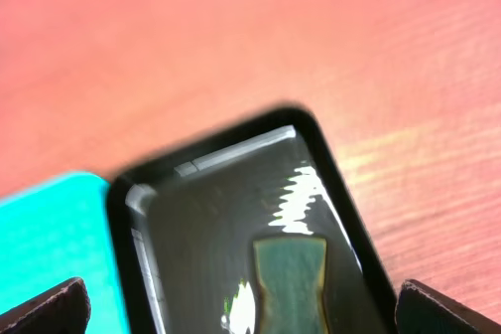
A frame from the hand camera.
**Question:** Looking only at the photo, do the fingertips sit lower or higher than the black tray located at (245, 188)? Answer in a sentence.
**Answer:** The fingertips are lower in the photo.

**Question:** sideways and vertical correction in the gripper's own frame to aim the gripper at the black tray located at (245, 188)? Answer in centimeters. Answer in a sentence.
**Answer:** The sideways and vertical offset from the gripper's axis to the black tray located at (245, 188) is 0.3 cm right and 6.0 cm down.

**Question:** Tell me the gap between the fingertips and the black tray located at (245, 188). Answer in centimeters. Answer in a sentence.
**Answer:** Measured from the fingertips, the black tray is 20.0 cm away.

